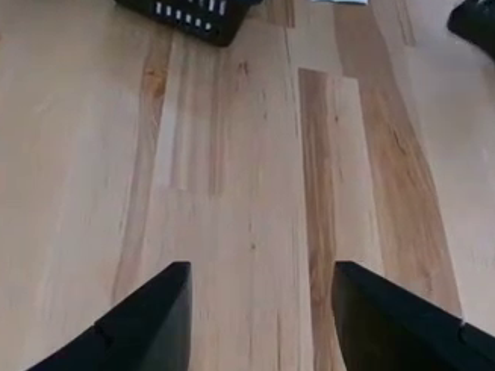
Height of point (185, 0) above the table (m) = 0.030
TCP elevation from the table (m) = 0.130
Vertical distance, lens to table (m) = 0.228
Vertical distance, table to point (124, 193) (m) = 0.000
